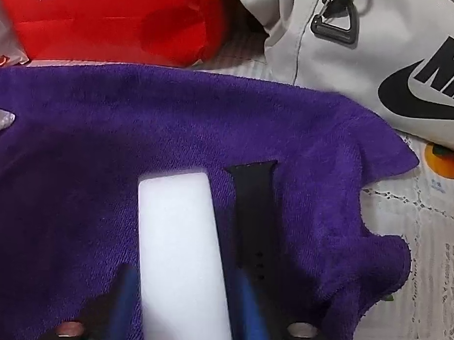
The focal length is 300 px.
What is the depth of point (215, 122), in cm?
19.9
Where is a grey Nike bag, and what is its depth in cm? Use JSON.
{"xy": [372, 7], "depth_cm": 14.2}
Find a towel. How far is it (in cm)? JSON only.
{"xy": [36, 234], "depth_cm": 17.1}
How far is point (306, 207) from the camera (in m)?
0.157
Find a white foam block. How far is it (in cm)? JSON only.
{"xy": [186, 329], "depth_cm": 9.3}
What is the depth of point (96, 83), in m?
0.210
